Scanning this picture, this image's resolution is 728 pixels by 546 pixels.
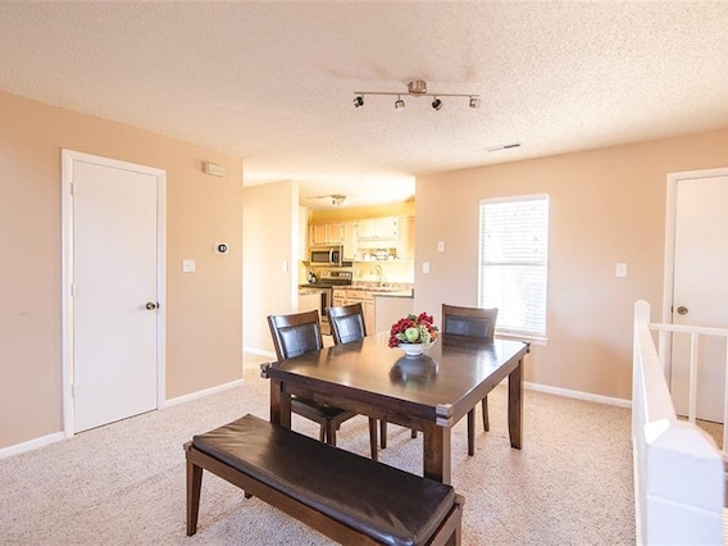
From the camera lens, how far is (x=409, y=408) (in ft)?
4.94

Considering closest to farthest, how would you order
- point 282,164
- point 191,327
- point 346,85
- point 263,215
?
1. point 346,85
2. point 191,327
3. point 282,164
4. point 263,215

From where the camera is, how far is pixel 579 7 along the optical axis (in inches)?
64.5

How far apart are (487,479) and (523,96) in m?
2.33

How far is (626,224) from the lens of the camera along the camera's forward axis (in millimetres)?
3475

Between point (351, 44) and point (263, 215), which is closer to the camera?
point (351, 44)

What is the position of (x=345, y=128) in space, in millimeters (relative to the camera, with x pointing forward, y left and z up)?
(3032, 149, 1131)

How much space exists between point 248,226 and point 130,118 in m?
2.55

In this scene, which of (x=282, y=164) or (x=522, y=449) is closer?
(x=522, y=449)

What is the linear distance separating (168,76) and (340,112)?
3.57 feet

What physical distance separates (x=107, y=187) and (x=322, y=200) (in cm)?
379

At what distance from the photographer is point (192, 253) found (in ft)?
11.4

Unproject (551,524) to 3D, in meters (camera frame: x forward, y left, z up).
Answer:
(1.88, -0.90, -1.20)

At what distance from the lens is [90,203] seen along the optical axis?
277 centimetres

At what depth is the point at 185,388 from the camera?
343cm

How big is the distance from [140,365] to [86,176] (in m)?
1.52

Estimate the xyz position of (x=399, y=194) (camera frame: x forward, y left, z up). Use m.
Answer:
(5.93, -0.53, 1.20)

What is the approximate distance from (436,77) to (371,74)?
0.37 m

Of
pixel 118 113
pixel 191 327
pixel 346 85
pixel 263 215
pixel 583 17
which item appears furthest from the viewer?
pixel 263 215

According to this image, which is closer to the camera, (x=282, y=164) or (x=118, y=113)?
(x=118, y=113)

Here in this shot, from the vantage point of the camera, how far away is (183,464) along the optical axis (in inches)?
92.5

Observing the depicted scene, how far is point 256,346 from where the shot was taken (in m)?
5.23

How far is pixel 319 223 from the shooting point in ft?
24.9
